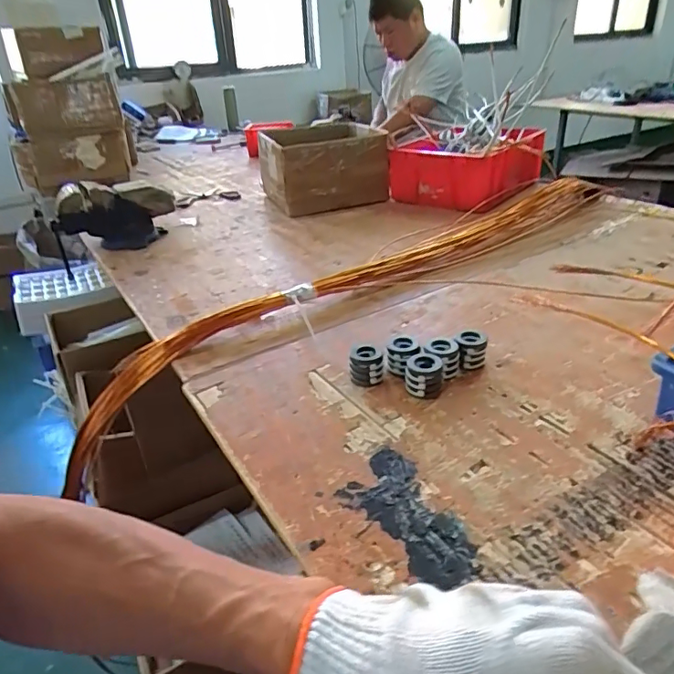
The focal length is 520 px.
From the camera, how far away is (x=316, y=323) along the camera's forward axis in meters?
0.907

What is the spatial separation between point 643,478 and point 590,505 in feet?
0.268

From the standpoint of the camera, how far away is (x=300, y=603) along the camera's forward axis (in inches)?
10.99

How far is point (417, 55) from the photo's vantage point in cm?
238.0

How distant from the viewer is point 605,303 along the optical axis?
2.894 feet

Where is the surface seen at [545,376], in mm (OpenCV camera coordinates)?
(291, 55, 724)

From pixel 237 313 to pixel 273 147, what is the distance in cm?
86.8

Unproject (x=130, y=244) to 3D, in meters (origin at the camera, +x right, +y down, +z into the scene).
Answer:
(-0.542, -0.243, 1.363)

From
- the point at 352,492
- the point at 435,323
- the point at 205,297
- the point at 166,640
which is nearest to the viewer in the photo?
the point at 166,640

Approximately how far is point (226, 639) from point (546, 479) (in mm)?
405

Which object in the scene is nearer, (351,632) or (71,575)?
(351,632)

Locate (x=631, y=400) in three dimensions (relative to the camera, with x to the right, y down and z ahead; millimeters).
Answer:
(380, 82, 672)

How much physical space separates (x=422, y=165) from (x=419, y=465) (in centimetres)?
110.6

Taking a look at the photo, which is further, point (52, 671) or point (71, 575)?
point (52, 671)

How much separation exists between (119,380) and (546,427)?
64.5cm

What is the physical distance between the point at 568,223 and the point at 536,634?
1.276 meters

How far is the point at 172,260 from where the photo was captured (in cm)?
124.2

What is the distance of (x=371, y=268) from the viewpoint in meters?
1.008

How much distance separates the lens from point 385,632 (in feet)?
0.796

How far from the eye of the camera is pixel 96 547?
0.296 meters

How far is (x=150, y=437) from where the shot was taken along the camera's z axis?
3.386 ft

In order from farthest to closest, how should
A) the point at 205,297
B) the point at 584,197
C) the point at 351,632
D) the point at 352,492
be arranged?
the point at 584,197
the point at 205,297
the point at 352,492
the point at 351,632

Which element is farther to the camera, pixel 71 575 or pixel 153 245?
pixel 153 245
